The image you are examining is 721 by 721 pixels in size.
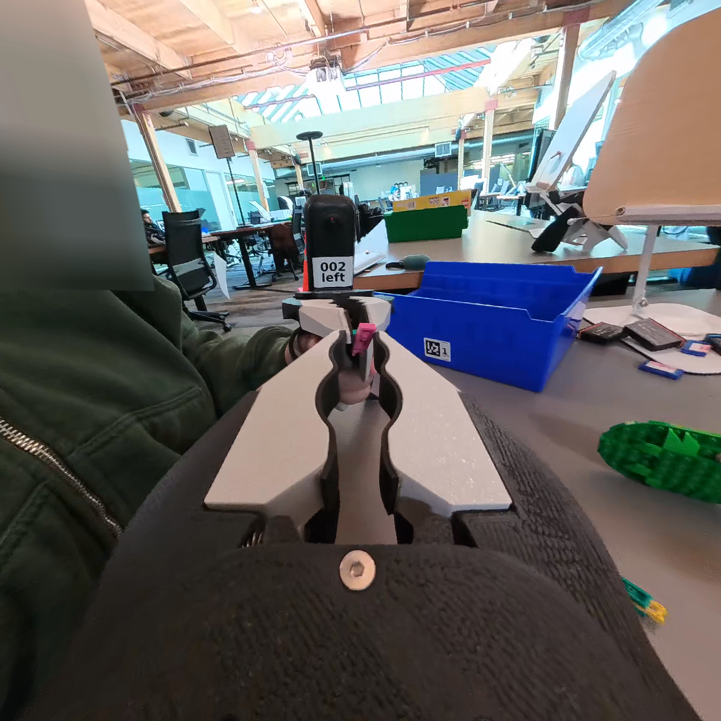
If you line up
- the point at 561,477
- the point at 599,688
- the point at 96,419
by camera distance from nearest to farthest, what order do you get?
1. the point at 599,688
2. the point at 96,419
3. the point at 561,477

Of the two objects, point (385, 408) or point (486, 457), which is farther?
point (385, 408)

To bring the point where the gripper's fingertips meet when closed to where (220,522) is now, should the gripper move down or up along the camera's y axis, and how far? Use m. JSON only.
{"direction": "down", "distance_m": 0.046}

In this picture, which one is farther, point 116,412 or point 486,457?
point 116,412

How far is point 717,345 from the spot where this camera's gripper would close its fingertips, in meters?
0.494

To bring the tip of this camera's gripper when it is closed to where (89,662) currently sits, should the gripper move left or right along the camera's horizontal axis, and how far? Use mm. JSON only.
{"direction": "left", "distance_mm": 39}

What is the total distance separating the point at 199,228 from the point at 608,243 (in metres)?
2.855

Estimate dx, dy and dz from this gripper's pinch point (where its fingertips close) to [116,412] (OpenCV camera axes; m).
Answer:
(-0.170, 0.050, 0.059)

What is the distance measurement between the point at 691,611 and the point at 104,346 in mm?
419

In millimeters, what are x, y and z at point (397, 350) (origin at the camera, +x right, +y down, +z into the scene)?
(14, -4, 116)

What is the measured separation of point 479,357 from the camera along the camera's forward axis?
0.379 m

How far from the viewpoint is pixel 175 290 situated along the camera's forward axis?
0.312 meters

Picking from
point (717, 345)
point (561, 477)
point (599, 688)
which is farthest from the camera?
point (717, 345)

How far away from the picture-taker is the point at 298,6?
4.194 meters

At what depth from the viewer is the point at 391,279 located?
64.1 centimetres

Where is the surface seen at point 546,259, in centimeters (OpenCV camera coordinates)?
(37.3, -20.3, 60.7)

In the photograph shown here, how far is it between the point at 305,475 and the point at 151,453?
203 mm

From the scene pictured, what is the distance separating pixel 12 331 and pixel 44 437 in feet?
0.269

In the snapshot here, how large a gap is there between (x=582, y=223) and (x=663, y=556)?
67.5 cm

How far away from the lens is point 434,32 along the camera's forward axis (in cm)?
456.4

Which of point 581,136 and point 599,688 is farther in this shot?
point 581,136

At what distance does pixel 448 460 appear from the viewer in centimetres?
7.3

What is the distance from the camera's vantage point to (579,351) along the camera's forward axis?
1.403 ft

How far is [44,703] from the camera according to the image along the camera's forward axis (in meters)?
0.041

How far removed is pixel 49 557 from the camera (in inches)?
5.65

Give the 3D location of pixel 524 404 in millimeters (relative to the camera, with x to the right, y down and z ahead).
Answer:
(183, 50, 338)

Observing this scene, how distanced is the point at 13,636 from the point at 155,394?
0.153 meters
